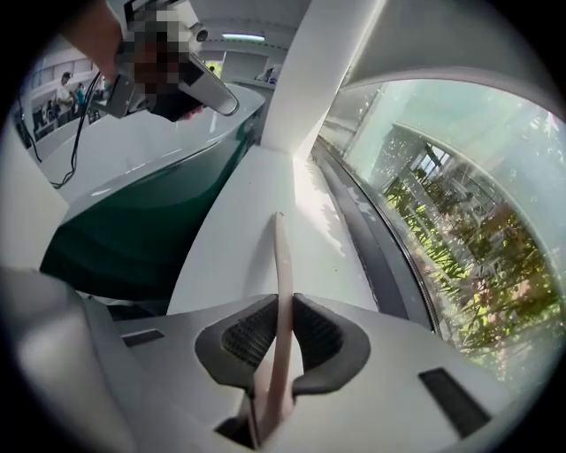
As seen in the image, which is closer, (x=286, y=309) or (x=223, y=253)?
(x=286, y=309)

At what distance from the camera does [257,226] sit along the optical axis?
0.704 ft

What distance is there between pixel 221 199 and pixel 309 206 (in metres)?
0.19

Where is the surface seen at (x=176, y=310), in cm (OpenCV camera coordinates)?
(-11.7, 9.0, 10.7)

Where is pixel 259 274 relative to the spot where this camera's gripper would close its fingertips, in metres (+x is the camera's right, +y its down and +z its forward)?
(-0.024, 0.006, 0.056)

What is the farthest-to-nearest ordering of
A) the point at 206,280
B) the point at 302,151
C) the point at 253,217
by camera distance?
the point at 302,151 > the point at 253,217 > the point at 206,280

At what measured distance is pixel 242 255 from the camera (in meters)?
0.17

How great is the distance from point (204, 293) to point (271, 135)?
21.20 inches

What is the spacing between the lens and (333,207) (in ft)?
1.08

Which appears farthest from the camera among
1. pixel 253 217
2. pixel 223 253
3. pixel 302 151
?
pixel 302 151

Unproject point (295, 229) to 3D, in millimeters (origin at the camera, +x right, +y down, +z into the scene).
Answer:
(20, 3, 236)

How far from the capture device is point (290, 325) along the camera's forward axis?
0.320 feet

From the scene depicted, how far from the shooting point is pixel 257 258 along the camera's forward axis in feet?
0.58

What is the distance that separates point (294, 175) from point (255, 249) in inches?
11.21

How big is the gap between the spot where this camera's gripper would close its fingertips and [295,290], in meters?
0.07

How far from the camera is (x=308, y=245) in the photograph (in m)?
0.22

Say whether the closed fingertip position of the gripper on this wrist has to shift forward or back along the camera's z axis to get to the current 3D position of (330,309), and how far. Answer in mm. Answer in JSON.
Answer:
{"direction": "back", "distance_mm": 31}

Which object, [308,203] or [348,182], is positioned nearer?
[308,203]

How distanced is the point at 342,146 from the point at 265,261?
82.1cm

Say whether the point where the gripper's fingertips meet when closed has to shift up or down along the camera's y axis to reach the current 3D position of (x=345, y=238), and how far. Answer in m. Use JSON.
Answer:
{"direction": "up", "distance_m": 0.031}

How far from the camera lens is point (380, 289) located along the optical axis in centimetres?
17.4

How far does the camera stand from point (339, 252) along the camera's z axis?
22.9 cm

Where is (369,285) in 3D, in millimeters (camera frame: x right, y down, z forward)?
(143, 97, 194)

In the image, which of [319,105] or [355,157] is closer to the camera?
[319,105]

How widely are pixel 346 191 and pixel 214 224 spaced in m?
0.31

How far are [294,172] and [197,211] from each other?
30.3 cm

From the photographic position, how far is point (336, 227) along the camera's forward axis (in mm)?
274
